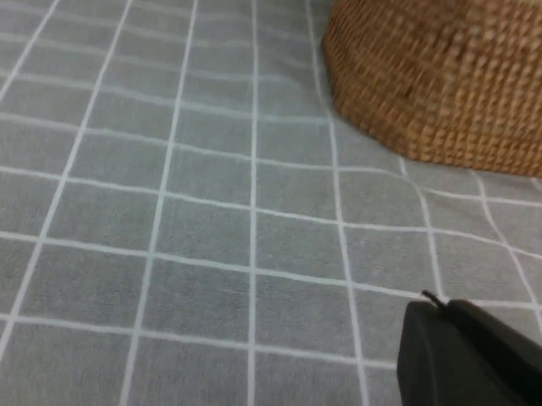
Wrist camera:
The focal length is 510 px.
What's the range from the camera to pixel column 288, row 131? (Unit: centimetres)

31.4 centimetres

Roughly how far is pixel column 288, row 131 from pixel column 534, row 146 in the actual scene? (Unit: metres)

0.153 metres

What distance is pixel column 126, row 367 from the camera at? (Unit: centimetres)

19.4 centimetres

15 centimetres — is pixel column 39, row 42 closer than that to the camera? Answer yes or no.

no

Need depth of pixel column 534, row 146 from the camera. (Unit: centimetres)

32.8 centimetres

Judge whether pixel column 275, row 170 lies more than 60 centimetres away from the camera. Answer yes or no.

no

